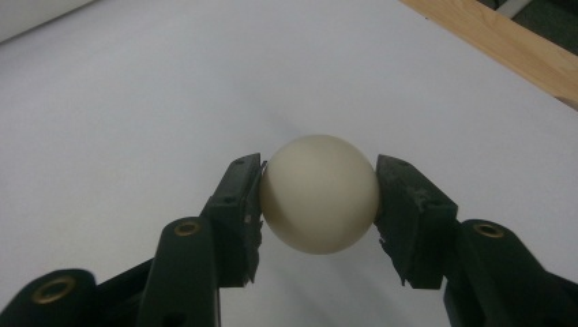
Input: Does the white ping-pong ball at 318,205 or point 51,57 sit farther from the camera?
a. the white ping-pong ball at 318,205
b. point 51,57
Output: b
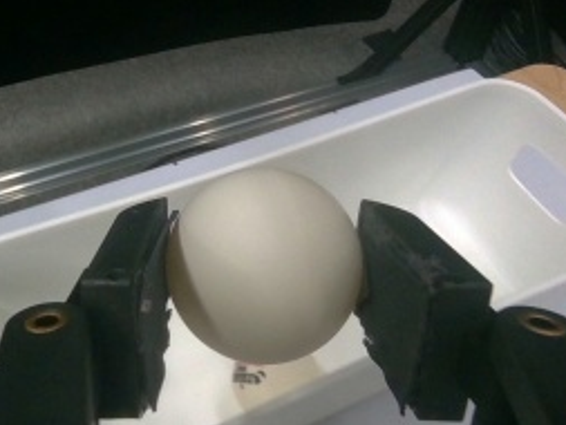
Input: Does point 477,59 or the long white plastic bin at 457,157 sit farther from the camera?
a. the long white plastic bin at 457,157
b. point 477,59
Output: b
